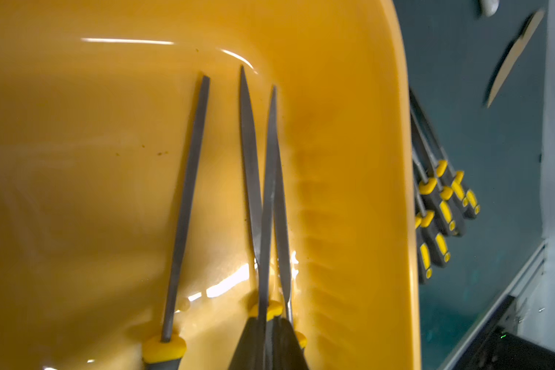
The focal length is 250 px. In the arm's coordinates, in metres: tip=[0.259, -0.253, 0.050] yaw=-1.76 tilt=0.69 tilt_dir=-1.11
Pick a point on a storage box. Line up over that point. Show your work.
Storage box: at (360, 171)
Spot straight below the gripper: (233, 296)
Error right in the image ≈ 0.038 m
Error up in the image ≈ 0.059 m
Image right, in the arm's axes = (cos(yaw), sin(yaw)) = (cos(-1.76), sin(-1.76)) = (-0.188, -0.982)
Image up, in the arm's axes = (-sin(yaw), cos(yaw)) = (0.982, -0.188)
Move = error right · image right + error up · image up = 0.038 · (-0.188, -0.982) + 0.059 · (0.982, -0.188) = (0.051, -0.048) m
New position = tip + move = (0.259, -0.253) + (0.051, -0.048) = (0.310, -0.301) m
Distance to move = √(0.051² + (-0.048)²) = 0.070 m
Lined up before the move (within 0.02 m)? 0.070 ≥ 0.02, so no
